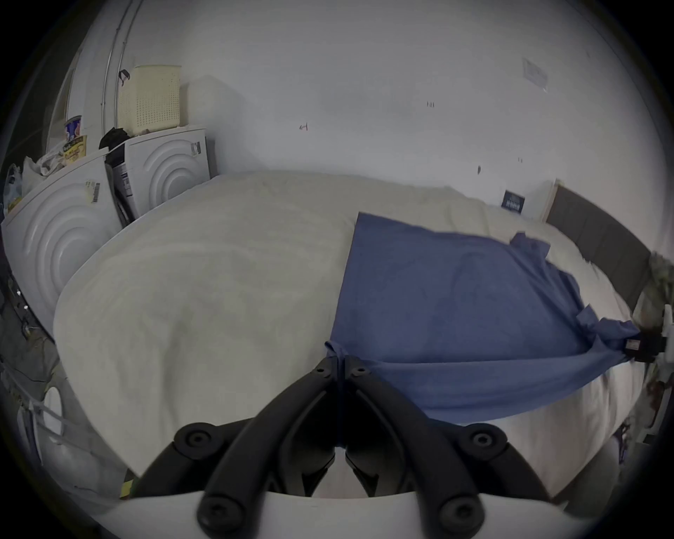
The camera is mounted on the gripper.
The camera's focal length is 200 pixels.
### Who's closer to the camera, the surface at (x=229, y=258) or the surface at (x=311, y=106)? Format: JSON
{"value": "surface at (x=229, y=258)"}

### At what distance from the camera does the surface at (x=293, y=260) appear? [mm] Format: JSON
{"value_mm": 325}

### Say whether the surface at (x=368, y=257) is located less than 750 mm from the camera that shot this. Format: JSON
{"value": true}

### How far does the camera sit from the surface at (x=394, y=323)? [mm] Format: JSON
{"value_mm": 215}

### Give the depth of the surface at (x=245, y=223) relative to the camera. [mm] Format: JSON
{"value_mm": 425}

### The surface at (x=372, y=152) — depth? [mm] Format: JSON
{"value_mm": 916}

